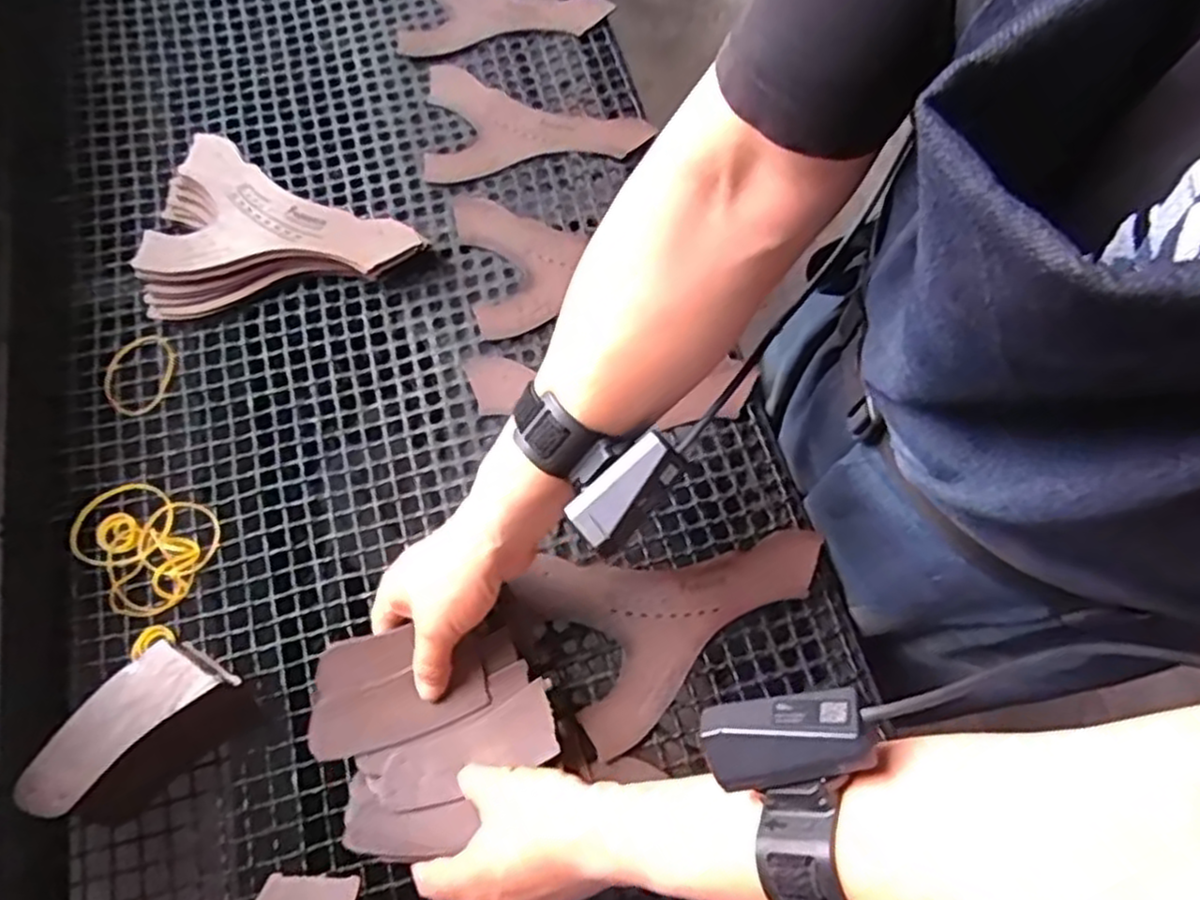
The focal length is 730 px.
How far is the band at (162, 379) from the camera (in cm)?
60.9
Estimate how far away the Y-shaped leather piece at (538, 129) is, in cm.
73.4
